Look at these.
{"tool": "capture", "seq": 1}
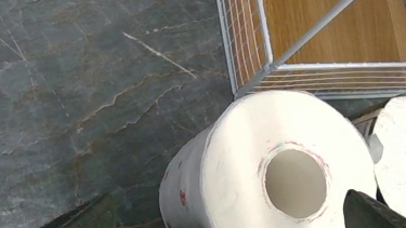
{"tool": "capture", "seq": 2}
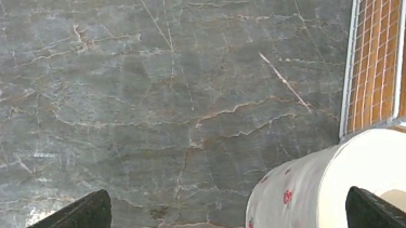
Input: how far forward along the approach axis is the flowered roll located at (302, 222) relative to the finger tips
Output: 0.040 meters
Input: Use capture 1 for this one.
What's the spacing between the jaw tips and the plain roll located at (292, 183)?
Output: 0.095 meters
